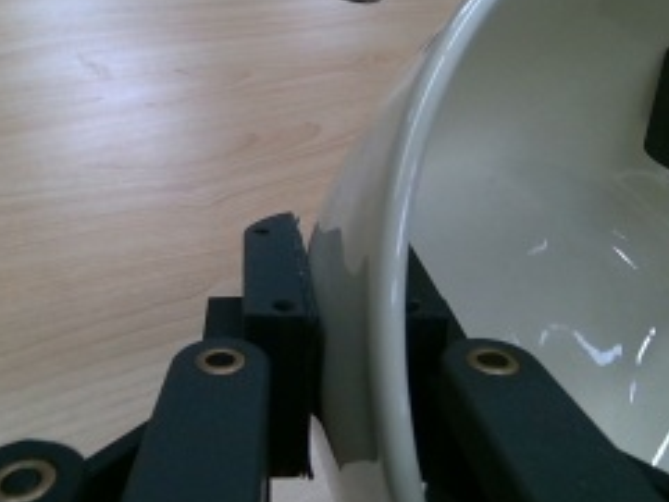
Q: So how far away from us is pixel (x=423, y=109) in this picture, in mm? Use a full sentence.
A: The depth of pixel (x=423, y=109) is 75 mm.
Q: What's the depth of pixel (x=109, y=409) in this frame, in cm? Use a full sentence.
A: The camera sees pixel (x=109, y=409) at a depth of 21.9 cm.
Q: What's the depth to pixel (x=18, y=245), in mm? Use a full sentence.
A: Pixel (x=18, y=245) appears at a camera distance of 257 mm.
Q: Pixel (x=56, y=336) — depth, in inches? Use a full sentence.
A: Pixel (x=56, y=336) has a depth from the camera of 9.1 in.
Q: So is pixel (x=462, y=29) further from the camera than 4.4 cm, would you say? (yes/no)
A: Yes
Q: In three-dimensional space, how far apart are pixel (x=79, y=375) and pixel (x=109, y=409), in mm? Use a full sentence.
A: The direct distance between pixel (x=79, y=375) and pixel (x=109, y=409) works out to 19 mm.
